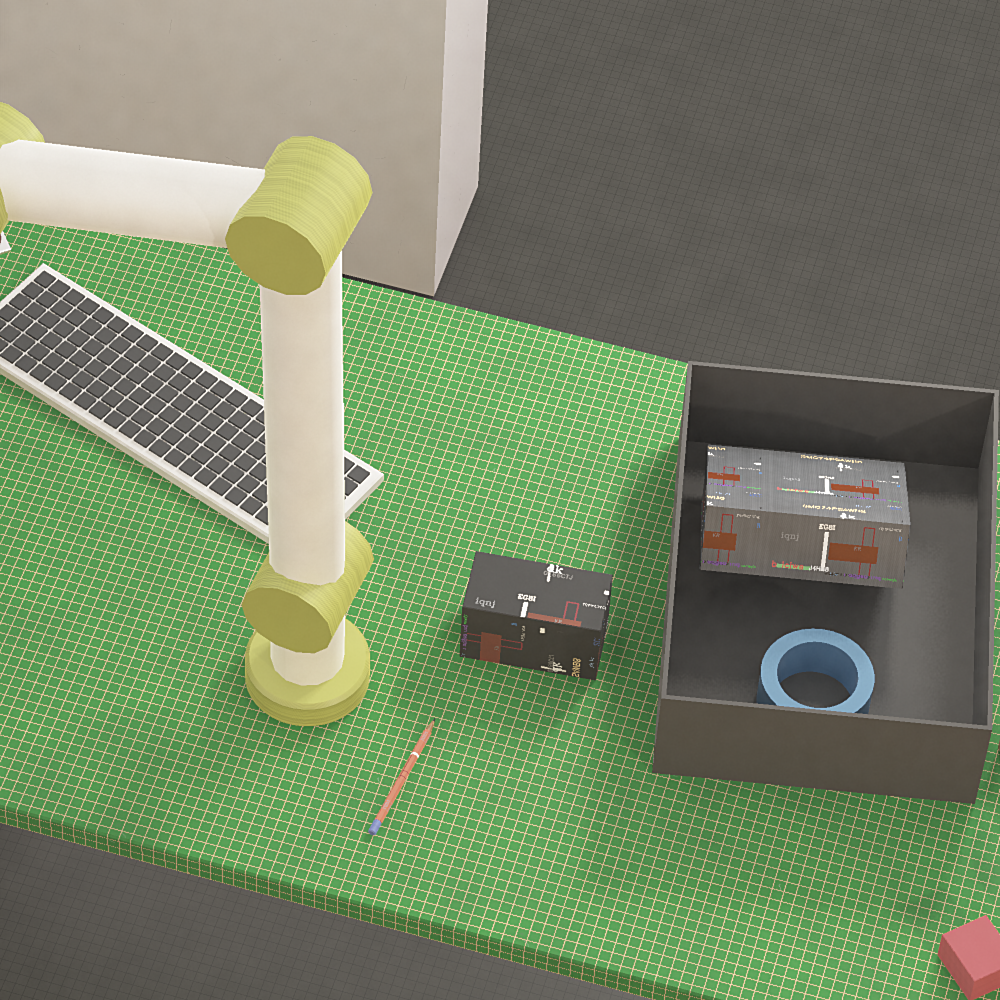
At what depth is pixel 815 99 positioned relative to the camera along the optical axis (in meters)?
5.638

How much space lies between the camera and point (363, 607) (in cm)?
398.6

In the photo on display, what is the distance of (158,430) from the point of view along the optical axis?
4.087 meters

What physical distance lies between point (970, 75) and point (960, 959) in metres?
2.194

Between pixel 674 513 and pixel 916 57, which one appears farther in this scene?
pixel 916 57

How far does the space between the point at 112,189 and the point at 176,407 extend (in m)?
0.699

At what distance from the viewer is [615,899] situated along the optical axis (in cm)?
379.6

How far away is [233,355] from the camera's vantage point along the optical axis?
417.1 centimetres

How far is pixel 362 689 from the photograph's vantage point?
12.806 feet

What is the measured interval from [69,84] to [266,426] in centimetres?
174.9

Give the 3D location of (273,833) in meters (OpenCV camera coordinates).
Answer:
(-0.207, 0.305, 3.825)

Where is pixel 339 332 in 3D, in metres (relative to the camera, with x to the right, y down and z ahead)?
(-0.135, -0.141, 3.525)

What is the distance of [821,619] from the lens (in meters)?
3.996

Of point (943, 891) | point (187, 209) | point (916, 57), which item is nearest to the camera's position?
point (187, 209)

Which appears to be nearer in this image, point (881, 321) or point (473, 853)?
point (473, 853)

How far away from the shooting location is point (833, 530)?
153.52 inches

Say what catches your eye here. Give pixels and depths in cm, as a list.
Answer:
- keyboard (147, 397): 411.2 cm

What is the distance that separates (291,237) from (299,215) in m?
0.019
